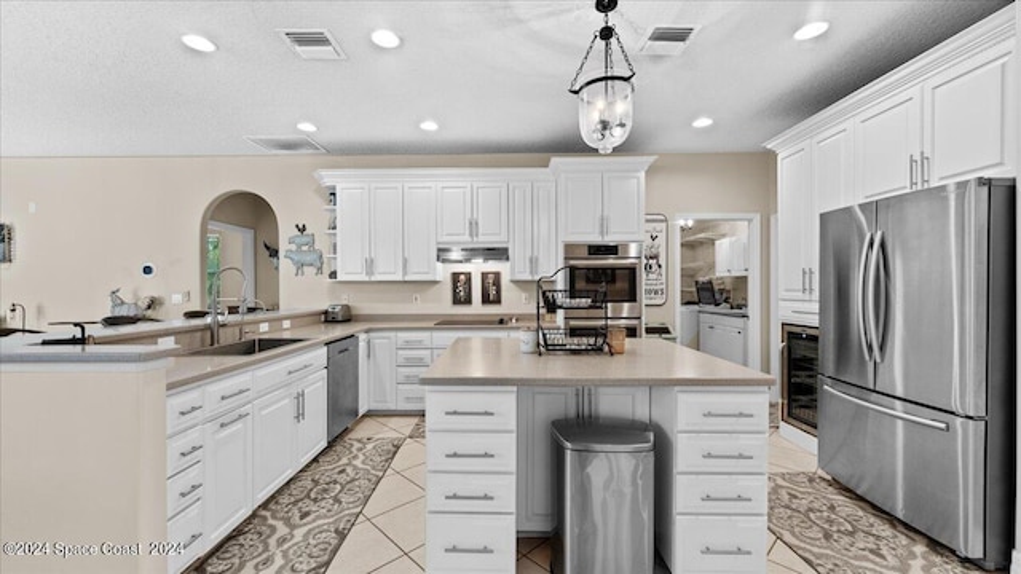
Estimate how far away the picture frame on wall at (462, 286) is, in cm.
489.1
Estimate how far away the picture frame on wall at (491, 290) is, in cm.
487.5
